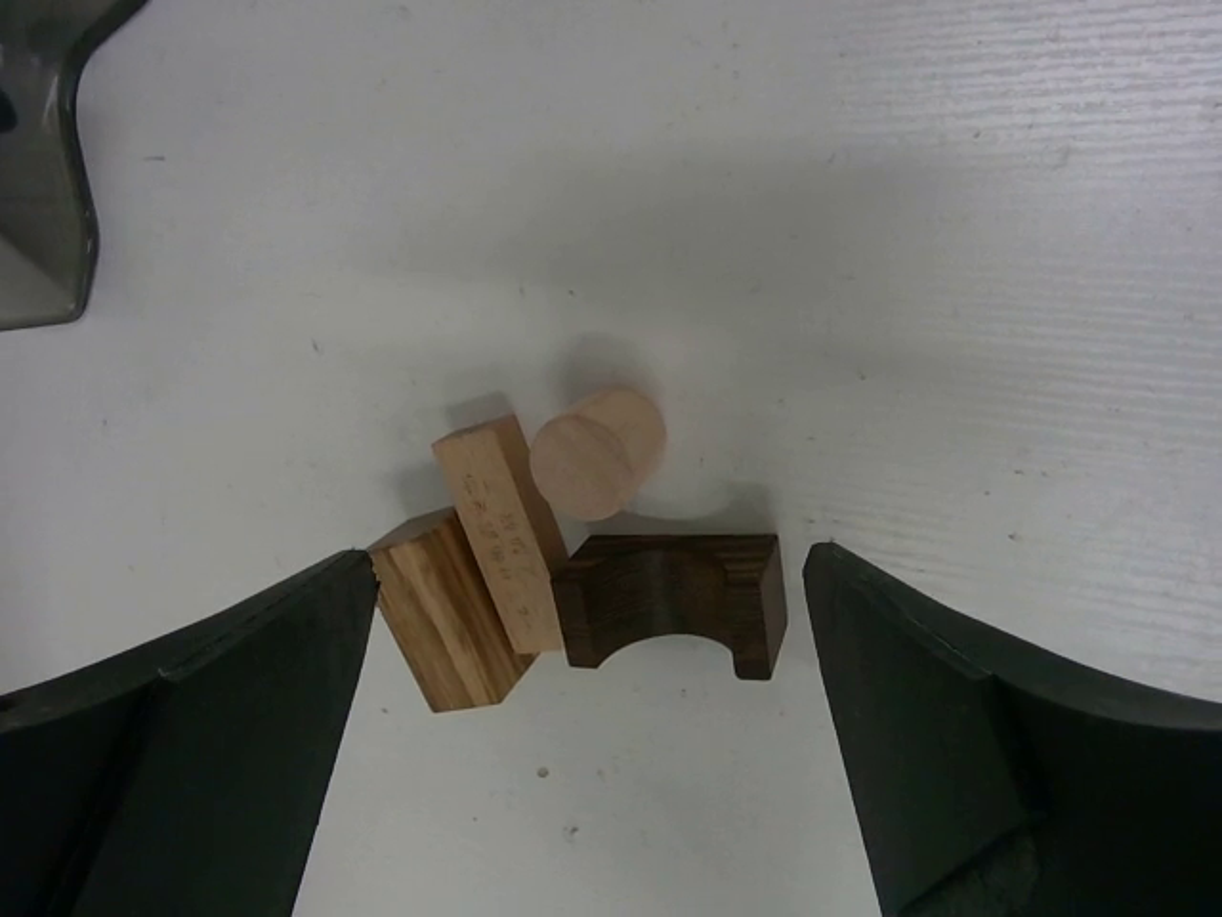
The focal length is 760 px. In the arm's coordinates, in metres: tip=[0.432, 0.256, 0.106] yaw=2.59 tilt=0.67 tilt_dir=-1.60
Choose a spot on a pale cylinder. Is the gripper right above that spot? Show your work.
Pale cylinder: pixel (596, 453)
Where the gripper would land: (692, 457)
Offset right in the picture ≈ -0.017 m
Offset up in the picture ≈ 0.008 m
Picture right, in the arm's axes = (cos(yaw), sin(yaw)) = (cos(2.59), sin(2.59)) = (-0.852, 0.524)
Picture up, in the arm's axes = (-sin(yaw), cos(yaw)) = (-0.524, -0.852)
Move = offset right * picture right + offset up * picture up = -0.017 * (-0.852, 0.524) + 0.008 * (-0.524, -0.852) = (0.010, -0.016) m
New position = tip + move = (0.432, 0.256) + (0.010, -0.016) = (0.442, 0.240) m
Distance to move = sqrt(0.010^2 + (-0.016)^2) = 0.019 m
Lined up (within 0.02 m)? 0.019 < 0.02, so yes
